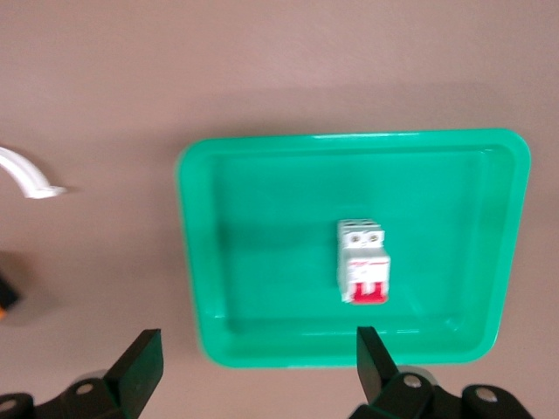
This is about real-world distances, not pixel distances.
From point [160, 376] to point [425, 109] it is 313 millimetres.
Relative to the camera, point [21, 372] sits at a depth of 434 millimetres.
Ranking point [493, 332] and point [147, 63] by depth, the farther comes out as point [493, 332].
